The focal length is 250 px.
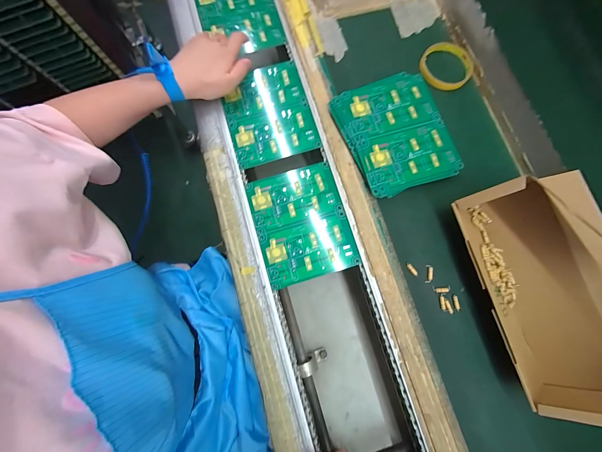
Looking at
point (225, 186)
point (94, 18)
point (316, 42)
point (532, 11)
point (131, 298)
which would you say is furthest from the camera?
point (532, 11)

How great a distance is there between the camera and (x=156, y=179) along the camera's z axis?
1162 millimetres

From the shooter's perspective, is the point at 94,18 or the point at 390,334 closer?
the point at 390,334

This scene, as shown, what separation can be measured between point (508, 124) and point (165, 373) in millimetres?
573

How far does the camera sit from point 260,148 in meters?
0.408

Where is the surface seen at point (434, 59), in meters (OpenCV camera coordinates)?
(0.230, -0.285, 0.434)

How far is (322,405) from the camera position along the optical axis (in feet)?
1.403

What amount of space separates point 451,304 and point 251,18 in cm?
57.9

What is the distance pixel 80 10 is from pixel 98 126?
979 millimetres

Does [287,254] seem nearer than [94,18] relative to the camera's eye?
Yes

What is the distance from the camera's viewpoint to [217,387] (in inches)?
16.97

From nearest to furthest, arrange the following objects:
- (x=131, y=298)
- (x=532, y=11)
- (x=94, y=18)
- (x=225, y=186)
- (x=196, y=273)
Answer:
(x=131, y=298), (x=225, y=186), (x=196, y=273), (x=94, y=18), (x=532, y=11)

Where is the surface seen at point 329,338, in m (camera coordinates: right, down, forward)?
(0.052, 0.200, 0.451)

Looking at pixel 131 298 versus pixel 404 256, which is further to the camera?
pixel 404 256

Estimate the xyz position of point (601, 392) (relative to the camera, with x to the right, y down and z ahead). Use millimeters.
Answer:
(346, 192, 291)

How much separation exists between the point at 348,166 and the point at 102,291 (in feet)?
1.103

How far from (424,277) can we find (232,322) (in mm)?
348

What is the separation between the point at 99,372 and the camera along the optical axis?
0.653 ft

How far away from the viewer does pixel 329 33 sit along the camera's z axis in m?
0.437

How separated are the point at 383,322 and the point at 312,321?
14.1 cm

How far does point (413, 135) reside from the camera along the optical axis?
380 millimetres

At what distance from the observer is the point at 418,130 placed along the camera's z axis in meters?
0.382

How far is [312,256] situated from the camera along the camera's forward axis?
0.376m
